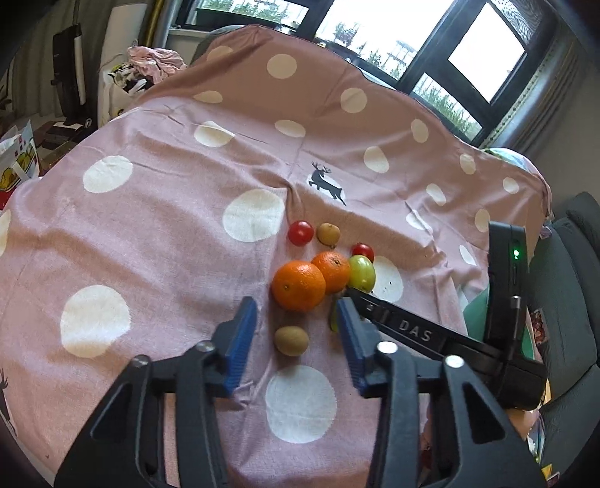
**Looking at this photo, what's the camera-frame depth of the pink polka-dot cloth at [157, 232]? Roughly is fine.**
185 millimetres

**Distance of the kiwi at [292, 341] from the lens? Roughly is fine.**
163 millimetres

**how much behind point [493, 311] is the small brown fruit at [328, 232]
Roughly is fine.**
173 millimetres

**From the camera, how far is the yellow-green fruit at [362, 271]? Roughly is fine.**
230 millimetres

